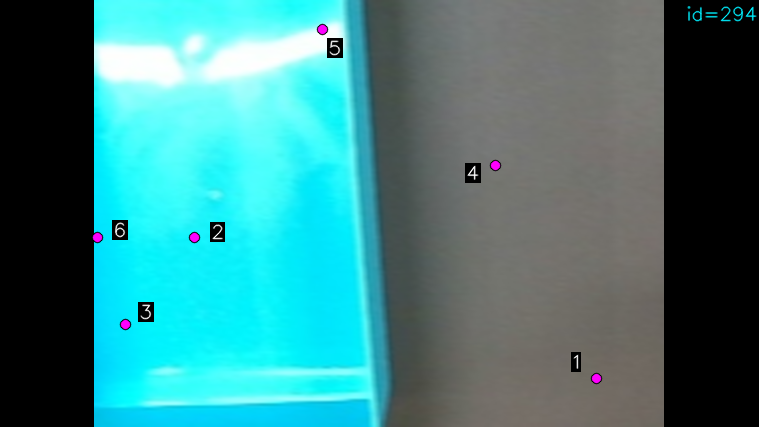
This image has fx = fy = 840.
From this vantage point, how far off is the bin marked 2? About 616 mm.
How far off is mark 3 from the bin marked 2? About 84 mm.
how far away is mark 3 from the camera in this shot About 635 mm.
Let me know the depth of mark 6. About 628 mm.
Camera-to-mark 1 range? About 582 mm.
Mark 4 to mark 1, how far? About 168 mm.
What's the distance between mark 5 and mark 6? About 216 mm.
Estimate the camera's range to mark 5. About 578 mm.
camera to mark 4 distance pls About 572 mm.
